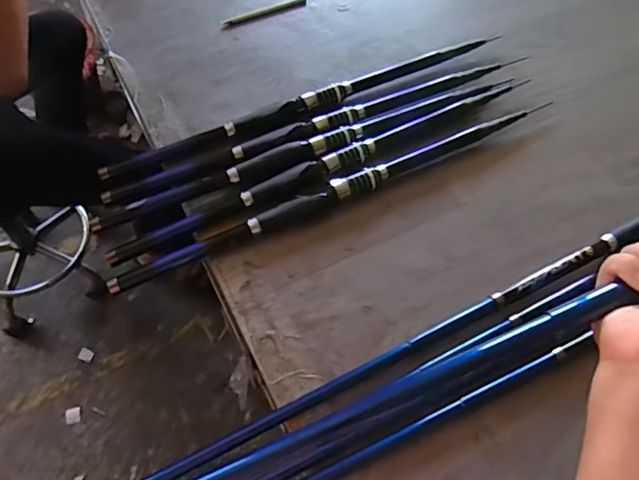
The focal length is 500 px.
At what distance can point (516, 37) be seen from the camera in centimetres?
81.2

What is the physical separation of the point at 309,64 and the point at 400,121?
0.176 metres

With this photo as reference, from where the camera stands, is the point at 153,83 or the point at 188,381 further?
the point at 188,381

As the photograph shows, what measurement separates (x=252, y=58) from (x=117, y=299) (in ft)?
2.946

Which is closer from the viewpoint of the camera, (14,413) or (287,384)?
(287,384)

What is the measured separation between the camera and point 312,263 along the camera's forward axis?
1.936 ft

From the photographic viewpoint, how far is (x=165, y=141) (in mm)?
670

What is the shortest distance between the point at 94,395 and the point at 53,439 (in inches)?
4.97

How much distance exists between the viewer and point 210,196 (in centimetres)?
62.3

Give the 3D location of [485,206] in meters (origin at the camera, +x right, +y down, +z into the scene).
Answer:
(0.209, -0.042, 0.635)

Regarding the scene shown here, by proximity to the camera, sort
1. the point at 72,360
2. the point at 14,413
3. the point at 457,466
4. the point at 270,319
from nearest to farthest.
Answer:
the point at 457,466
the point at 270,319
the point at 14,413
the point at 72,360

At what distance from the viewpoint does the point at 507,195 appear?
0.644 meters

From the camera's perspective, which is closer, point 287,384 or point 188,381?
point 287,384

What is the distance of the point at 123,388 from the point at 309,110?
918mm

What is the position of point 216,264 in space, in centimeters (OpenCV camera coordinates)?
(-12.0, 2.9, 58.7)

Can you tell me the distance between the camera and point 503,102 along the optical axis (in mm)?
718

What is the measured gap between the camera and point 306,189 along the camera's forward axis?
625 millimetres

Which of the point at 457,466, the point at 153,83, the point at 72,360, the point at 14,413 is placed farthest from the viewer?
the point at 72,360

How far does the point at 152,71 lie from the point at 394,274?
456mm

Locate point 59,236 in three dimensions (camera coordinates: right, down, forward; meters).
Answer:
(-0.734, -0.011, 1.421)

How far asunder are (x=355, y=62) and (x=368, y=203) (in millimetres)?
267

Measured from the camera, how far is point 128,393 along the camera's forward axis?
124.0cm

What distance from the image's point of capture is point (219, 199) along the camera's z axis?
0.618m
